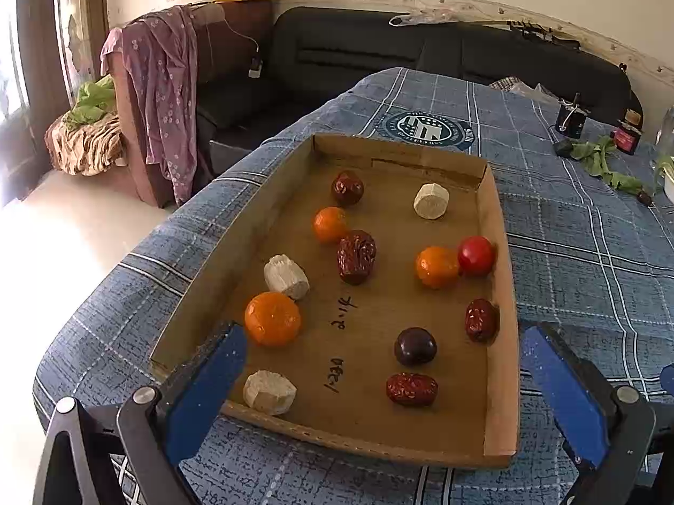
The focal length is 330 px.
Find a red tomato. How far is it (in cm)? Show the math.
Pixel: (475, 255)
Opposite edges: (475, 275), (477, 236)
Apparent span = sqrt((477 - 475)^2 + (275 - 236)^2) = 39 px
Actual span ≈ 3.1 cm
Depth = focal length * actual span / apparent span = 330 * 3.1 / 39 = 26.2 cm
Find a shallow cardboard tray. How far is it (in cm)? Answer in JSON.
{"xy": [469, 426], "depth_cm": 16.9}
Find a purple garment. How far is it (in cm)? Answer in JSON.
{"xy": [161, 48], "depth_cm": 94.1}
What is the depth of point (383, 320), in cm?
22.3
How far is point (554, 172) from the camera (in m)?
0.43
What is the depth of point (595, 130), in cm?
58.8
